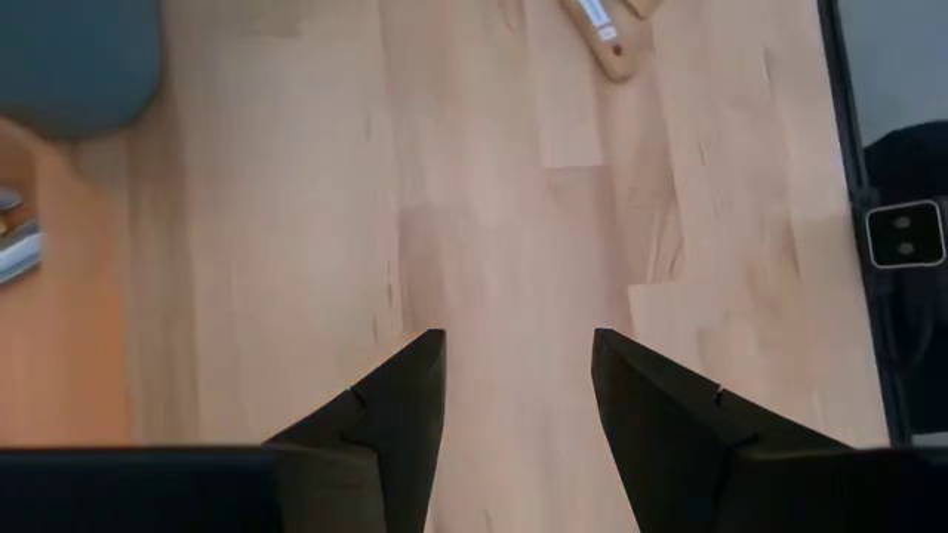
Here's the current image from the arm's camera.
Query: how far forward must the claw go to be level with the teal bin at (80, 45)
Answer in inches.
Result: 3.9
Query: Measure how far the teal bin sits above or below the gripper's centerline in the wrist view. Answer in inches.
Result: 2.9 up
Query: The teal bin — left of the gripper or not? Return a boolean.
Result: True
